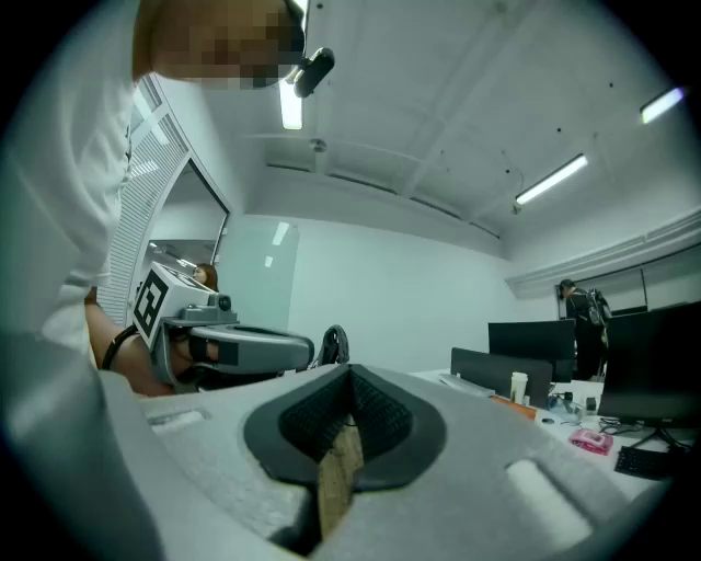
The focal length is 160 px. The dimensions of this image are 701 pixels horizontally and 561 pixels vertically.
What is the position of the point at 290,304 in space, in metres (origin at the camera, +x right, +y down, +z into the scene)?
(-0.749, 0.277, 1.907)

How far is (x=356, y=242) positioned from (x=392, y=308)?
1041 millimetres

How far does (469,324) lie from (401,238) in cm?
181.7

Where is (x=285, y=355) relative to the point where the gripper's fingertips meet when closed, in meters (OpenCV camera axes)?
(-0.048, 0.007, 0.015)

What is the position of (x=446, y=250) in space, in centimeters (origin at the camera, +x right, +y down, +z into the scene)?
(163.5, -53.9, 263.6)

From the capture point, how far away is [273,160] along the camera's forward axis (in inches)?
91.88

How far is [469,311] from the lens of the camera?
94.58 inches

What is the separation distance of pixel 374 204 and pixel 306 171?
134.5 cm

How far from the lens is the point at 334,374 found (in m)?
0.097

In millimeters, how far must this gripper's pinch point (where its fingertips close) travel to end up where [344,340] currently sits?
1444

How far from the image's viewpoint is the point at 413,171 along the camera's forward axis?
2.267 metres

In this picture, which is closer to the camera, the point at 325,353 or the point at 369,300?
the point at 325,353

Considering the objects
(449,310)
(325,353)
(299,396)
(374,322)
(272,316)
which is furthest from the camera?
(449,310)

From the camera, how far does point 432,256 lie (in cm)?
251.9

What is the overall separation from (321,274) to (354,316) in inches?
26.43

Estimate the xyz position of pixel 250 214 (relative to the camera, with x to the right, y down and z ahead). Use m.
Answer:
(-1.510, -0.987, 2.102)

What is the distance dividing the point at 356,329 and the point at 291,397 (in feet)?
6.577

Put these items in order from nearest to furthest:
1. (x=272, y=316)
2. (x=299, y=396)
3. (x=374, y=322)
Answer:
(x=299, y=396) < (x=272, y=316) < (x=374, y=322)

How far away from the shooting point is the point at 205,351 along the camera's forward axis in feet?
0.346

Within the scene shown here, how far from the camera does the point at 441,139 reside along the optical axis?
1.601m

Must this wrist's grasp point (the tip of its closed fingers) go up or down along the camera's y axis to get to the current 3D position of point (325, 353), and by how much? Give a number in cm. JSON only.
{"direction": "down", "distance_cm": 59.1}

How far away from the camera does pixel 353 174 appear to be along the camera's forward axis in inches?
105.08

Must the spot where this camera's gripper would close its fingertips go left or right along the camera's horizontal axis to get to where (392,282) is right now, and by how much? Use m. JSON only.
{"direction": "right", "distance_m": 0.559}

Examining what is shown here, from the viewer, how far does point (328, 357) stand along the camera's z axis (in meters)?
1.378

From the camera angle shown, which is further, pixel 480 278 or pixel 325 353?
pixel 480 278

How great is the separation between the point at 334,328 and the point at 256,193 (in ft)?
7.855

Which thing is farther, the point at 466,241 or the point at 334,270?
the point at 466,241
